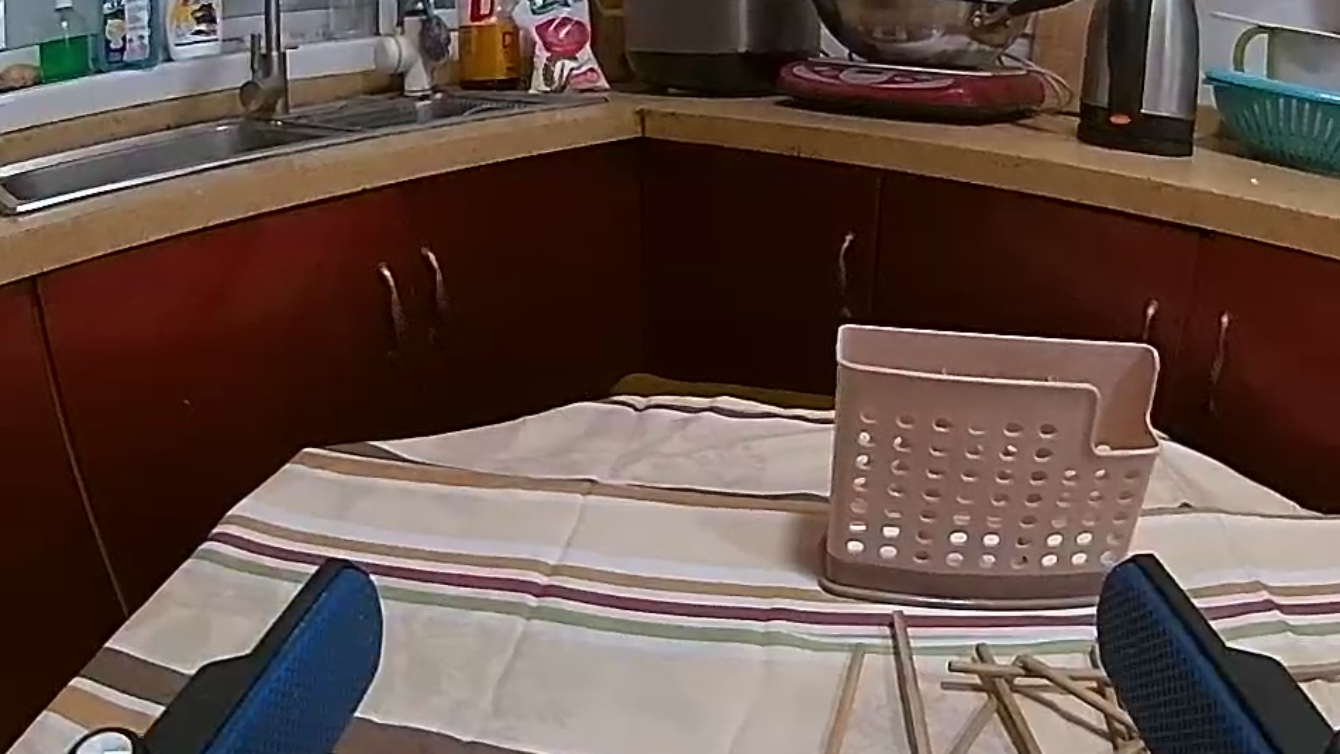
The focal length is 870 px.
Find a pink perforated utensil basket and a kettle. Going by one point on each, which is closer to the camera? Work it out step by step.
Pink perforated utensil basket: pixel (995, 468), depth ~ 44.1 cm
Kettle: pixel (1144, 61), depth ~ 87.6 cm
Compare the depths: 44.1 < 87.6
Closer: pink perforated utensil basket
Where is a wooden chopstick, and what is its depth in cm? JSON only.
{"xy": [847, 696], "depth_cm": 40.3}
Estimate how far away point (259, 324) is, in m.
0.739
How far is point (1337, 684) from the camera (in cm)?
37.8
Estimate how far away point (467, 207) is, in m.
0.926
